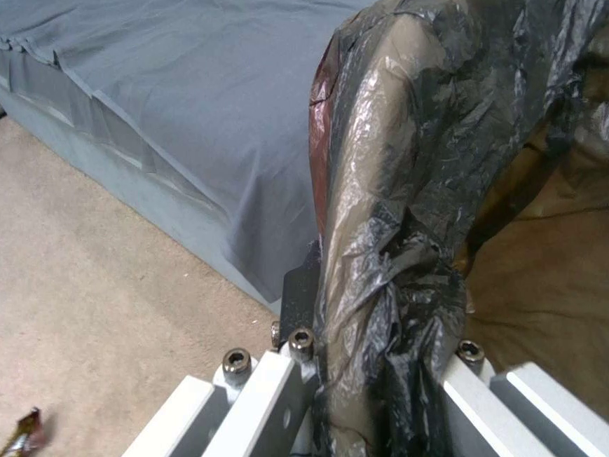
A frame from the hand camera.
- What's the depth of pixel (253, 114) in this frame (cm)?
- 44.0cm
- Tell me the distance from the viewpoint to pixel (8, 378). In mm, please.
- 610mm
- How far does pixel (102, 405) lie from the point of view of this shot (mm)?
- 566mm
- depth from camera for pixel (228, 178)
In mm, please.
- 419mm
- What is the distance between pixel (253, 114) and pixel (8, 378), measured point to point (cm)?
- 58.5cm
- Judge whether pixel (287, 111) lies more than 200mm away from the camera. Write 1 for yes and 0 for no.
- 1
